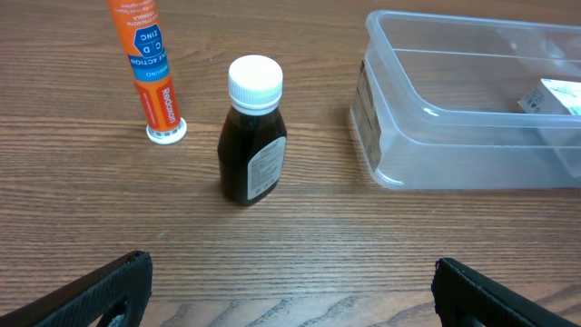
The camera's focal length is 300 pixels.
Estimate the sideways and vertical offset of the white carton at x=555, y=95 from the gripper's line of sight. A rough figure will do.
About 0.27 metres to the right and 0.00 metres up.

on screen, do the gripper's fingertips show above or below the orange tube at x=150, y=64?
In the 2D image, the gripper's fingertips are below the orange tube at x=150, y=64.

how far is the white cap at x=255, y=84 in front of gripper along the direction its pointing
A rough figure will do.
That'd be 0.08 metres.

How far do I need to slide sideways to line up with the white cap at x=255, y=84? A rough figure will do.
Close to 0.02 metres to the left.

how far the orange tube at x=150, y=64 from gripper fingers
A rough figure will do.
About 0.18 metres.

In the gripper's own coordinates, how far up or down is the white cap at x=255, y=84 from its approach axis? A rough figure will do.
Shift 0.04 metres up to line up.

